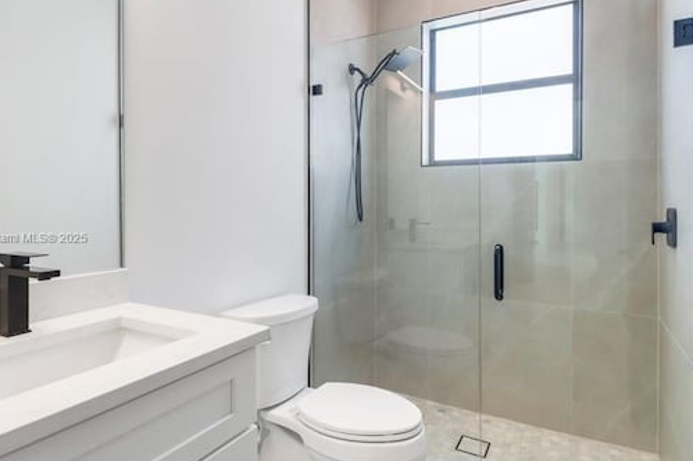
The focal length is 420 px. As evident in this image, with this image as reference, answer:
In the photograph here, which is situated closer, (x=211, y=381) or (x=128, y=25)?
(x=211, y=381)

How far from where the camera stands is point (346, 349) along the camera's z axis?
2348 mm

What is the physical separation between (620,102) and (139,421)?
2301mm

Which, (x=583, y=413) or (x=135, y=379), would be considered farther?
(x=583, y=413)

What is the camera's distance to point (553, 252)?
2.16 meters

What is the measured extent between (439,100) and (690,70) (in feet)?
3.75

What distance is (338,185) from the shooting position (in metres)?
2.31

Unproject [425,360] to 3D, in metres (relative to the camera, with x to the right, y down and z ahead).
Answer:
(0.45, 0.74, 2.36)

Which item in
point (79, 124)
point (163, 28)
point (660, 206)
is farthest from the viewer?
point (660, 206)

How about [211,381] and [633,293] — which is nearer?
[211,381]

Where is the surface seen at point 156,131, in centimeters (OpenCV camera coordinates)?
(-60, -31, 133)

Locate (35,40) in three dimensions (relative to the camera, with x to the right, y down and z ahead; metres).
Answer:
(-0.75, -0.46, 1.04)

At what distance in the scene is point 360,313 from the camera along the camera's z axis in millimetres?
2435

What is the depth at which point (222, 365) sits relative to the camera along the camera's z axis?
83 centimetres

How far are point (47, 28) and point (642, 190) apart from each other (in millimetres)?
2330

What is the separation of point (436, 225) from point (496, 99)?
75cm

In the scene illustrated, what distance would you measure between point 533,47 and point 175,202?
200 cm

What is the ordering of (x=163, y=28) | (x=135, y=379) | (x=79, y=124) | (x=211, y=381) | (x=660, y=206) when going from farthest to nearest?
(x=660, y=206), (x=163, y=28), (x=79, y=124), (x=211, y=381), (x=135, y=379)

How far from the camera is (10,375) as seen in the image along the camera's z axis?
849mm

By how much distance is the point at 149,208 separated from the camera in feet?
4.30

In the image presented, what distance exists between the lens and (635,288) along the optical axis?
78.8 inches

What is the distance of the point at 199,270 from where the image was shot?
58.5 inches

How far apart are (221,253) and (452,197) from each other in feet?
4.33
